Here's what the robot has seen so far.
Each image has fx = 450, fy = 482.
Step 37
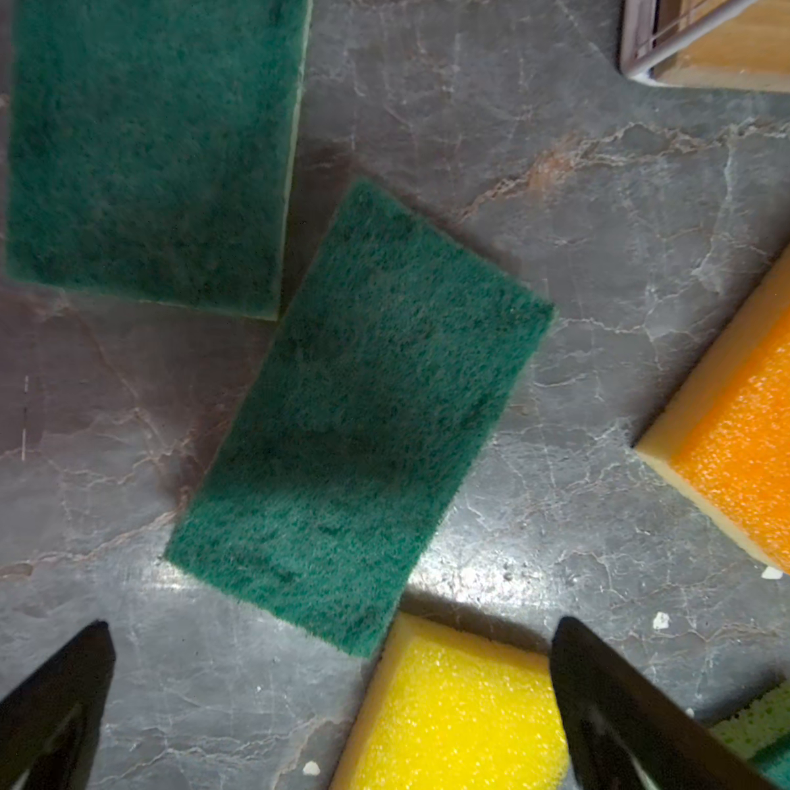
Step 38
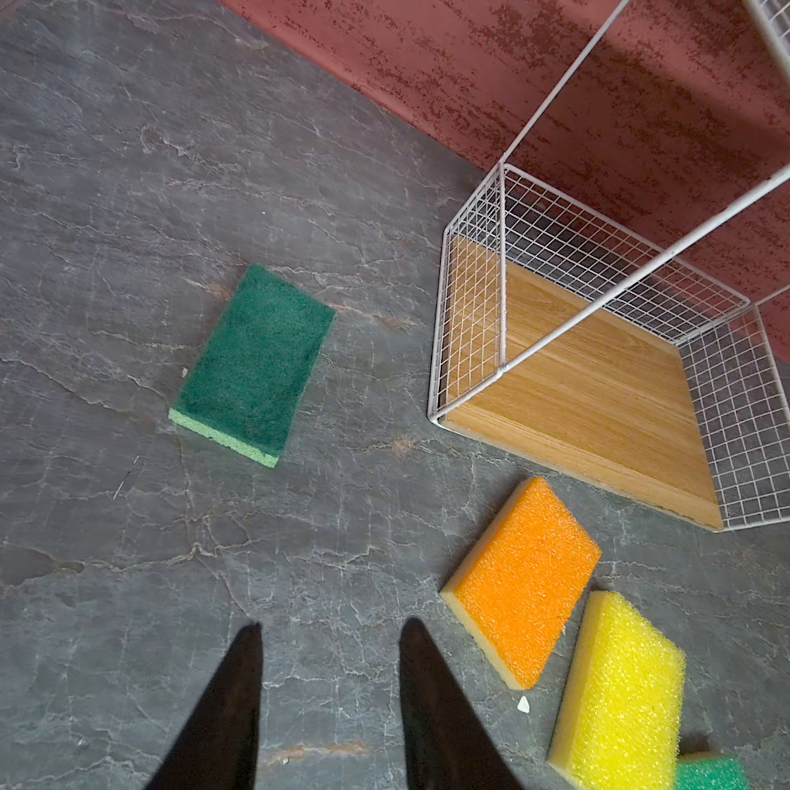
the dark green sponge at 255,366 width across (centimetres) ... 6.6
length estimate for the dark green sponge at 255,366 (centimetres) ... 11.7
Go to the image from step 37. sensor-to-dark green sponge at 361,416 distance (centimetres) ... 12.8
